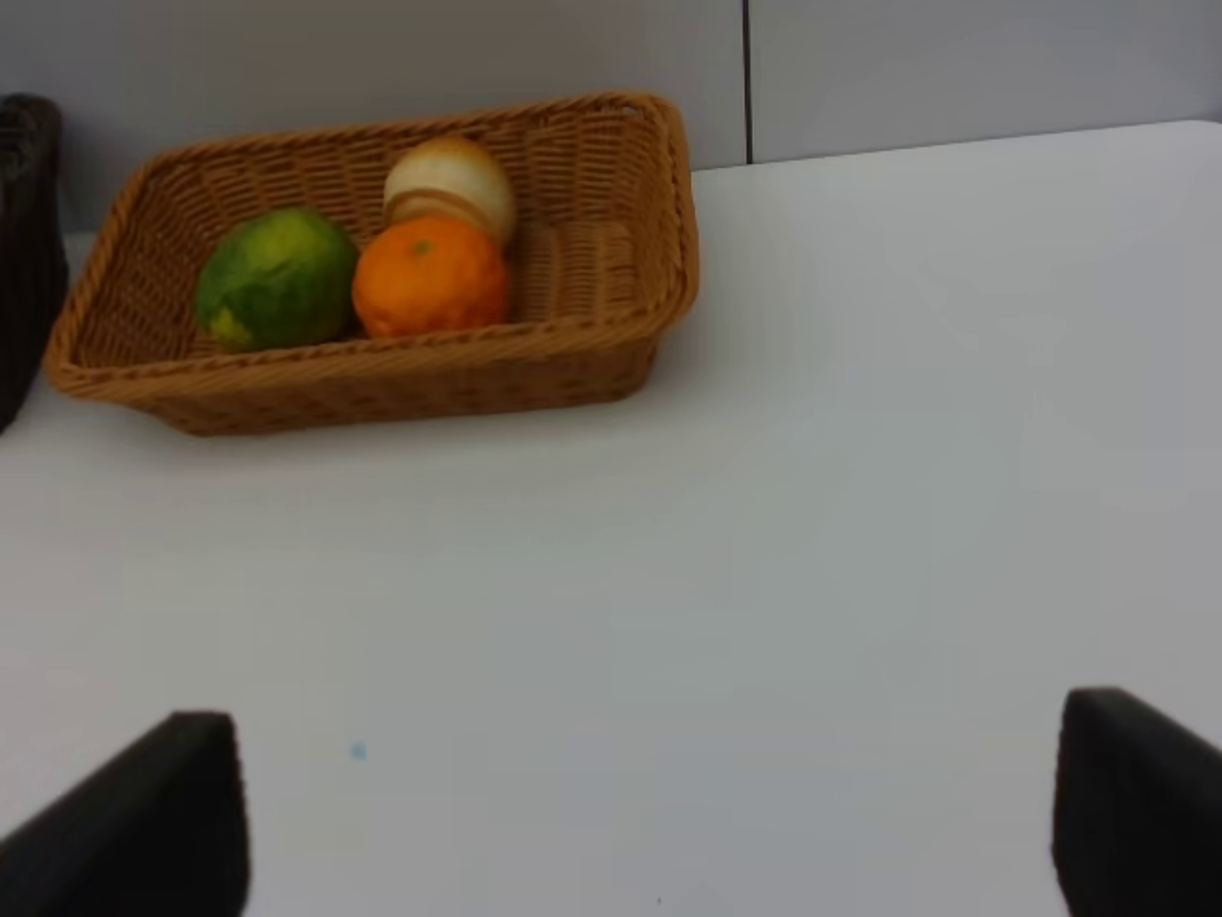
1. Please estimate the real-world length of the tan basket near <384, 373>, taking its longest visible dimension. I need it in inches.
11.7 inches
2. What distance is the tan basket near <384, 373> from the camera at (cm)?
49.3 centimetres
